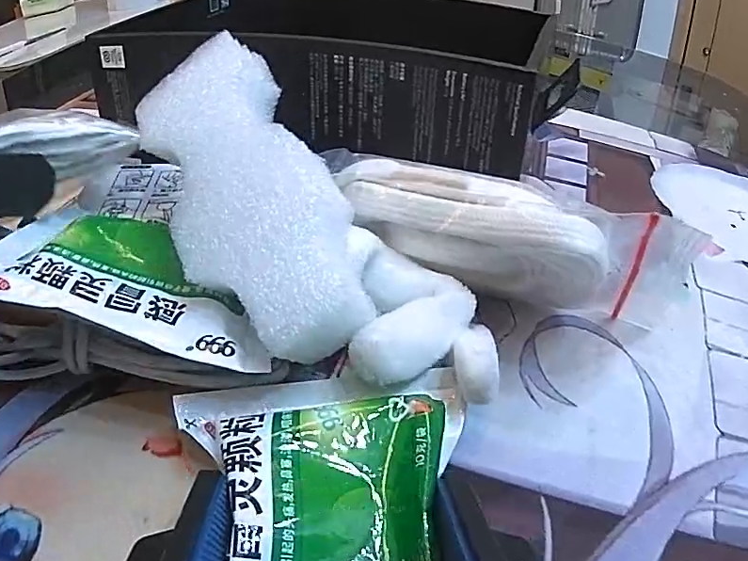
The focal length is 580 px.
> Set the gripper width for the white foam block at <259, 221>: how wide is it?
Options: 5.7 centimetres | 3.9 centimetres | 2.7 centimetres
3.9 centimetres
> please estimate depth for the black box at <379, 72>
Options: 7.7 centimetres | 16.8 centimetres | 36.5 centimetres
16.8 centimetres
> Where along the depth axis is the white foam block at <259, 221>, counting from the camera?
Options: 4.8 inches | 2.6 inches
4.8 inches
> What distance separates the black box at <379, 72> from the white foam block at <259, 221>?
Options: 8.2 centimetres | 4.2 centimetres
8.2 centimetres
